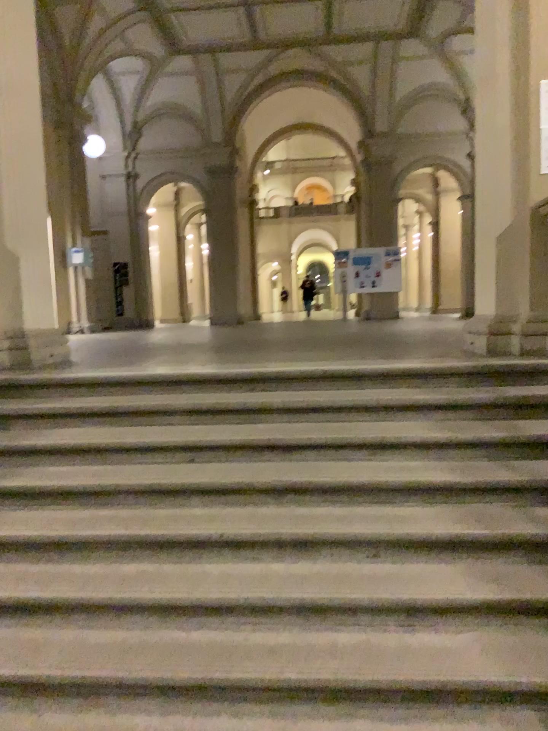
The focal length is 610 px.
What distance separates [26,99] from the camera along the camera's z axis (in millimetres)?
4734

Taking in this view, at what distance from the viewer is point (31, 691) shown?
8.27 ft

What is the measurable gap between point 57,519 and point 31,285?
252 cm

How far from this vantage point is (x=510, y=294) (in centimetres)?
432

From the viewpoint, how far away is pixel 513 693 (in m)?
2.15

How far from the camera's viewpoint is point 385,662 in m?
2.16

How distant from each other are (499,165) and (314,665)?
139 inches

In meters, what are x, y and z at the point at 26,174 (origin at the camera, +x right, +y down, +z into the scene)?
(-1.91, -1.42, 4.69)

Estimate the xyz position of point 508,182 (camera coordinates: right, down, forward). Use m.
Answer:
(1.65, -1.22, 4.24)

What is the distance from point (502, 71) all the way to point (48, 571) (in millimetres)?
4178

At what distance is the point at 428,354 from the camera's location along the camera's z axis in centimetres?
405

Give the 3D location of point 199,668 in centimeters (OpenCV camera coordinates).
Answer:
(-27, 114, 223)

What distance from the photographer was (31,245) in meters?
4.73

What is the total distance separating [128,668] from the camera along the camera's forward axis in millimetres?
2250

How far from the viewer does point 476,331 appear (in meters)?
4.30
